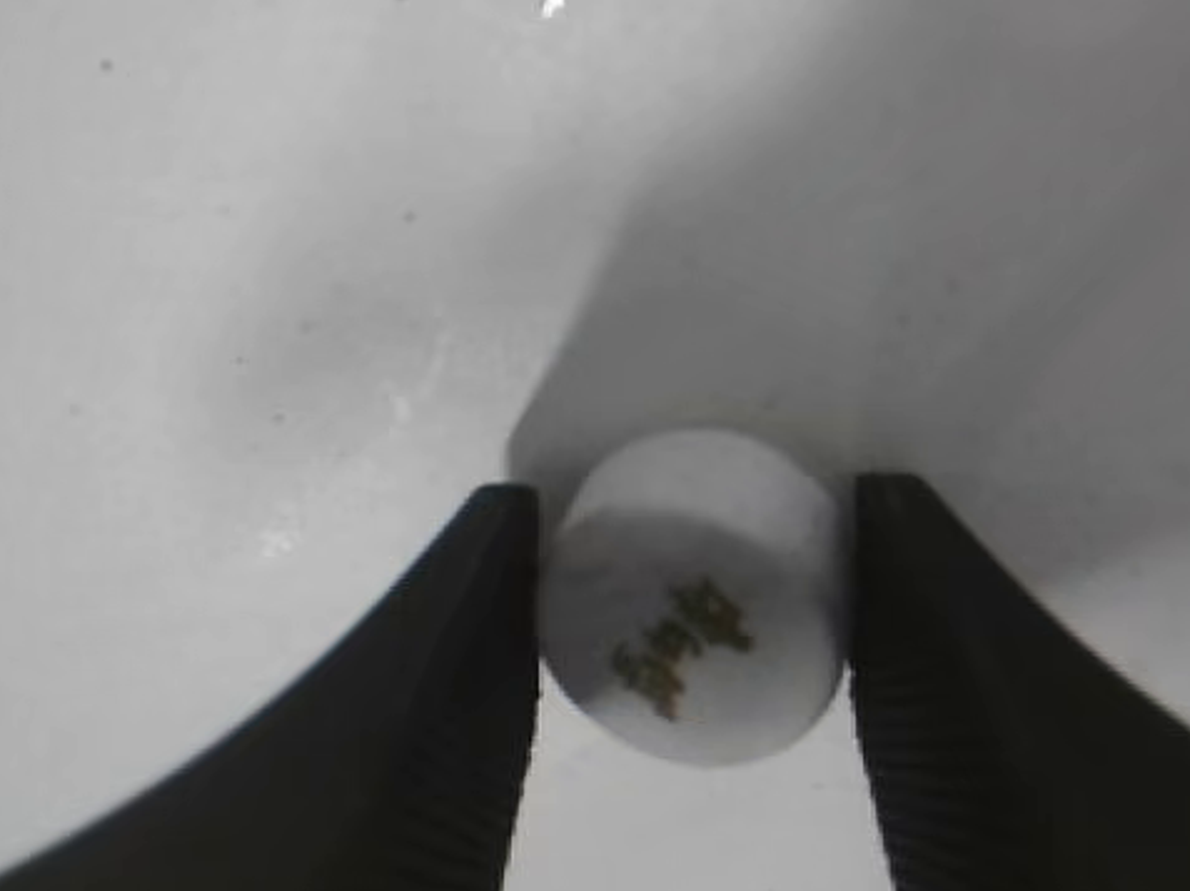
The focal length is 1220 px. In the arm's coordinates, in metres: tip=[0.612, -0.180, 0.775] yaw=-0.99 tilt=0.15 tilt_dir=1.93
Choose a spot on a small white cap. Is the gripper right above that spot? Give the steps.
Small white cap: at (697, 627)
Spot straight below the gripper: (702, 568)
Offset right in the picture: about 0.001 m
Offset up in the picture: about 0.004 m
Picture right, in the arm's axes = (cos(yaw), sin(yaw)) = (cos(-0.99), sin(-0.99)) = (0.549, -0.836)
Picture up, in the arm's axes = (-sin(yaw), cos(yaw)) = (0.836, 0.549)
Move = offset right * picture right + offset up * picture up = 0.001 * (0.549, -0.836) + 0.004 * (0.836, 0.549) = (0.004, 0.001) m
Target = tip + move = (0.612, -0.180) + (0.004, 0.001) = (0.616, -0.179) m
Length of the move = sqrt(0.004^2 + 0.001^2) = 0.004 m
Lined up (within 0.02 m)? 0.004 < 0.02, so yes
